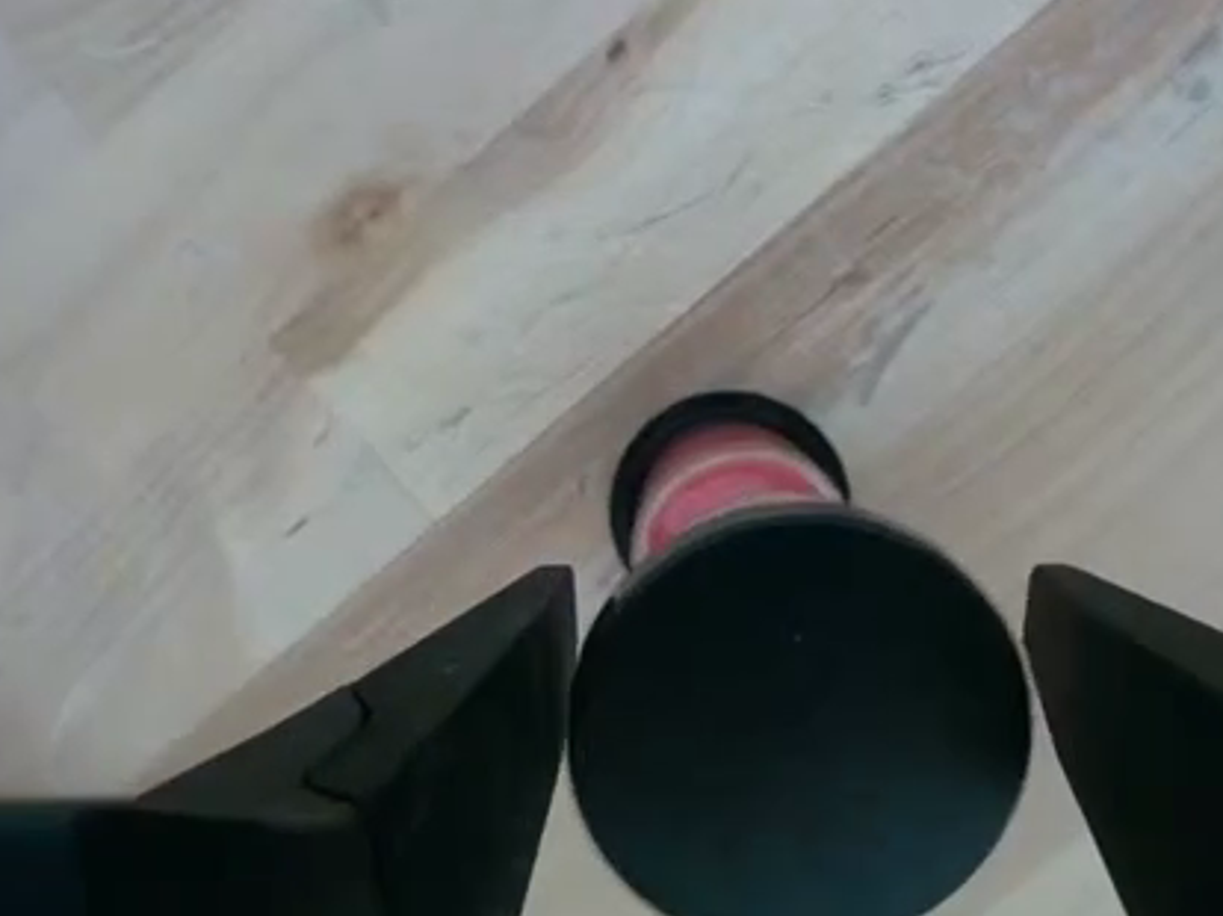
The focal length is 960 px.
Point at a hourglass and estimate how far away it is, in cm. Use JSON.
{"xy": [790, 687], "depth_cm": 9.8}
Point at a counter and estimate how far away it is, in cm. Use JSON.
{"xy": [202, 243], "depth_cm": 17.8}
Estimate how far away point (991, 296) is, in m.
0.186
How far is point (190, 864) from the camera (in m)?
0.042
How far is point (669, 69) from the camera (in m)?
0.177
